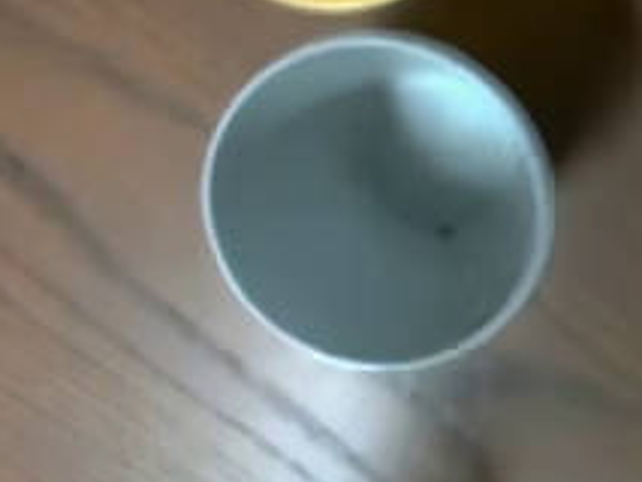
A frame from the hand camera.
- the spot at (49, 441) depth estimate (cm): 36
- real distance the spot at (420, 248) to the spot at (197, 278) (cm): 8
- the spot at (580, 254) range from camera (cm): 29
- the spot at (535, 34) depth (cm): 28
